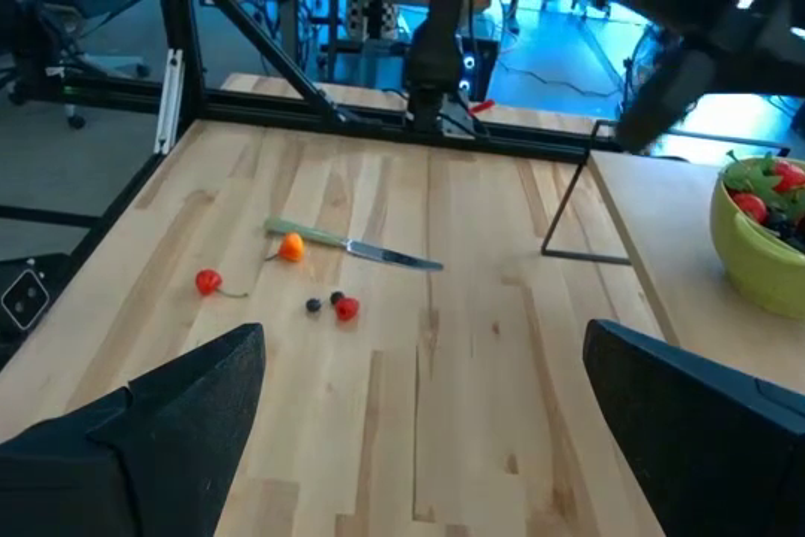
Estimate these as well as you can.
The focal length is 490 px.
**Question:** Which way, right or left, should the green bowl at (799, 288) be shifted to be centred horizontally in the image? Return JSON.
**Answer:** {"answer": "left"}

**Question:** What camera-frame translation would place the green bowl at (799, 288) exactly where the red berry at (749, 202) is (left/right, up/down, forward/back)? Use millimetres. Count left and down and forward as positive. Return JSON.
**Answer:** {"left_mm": 7, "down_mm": -59, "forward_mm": 33}

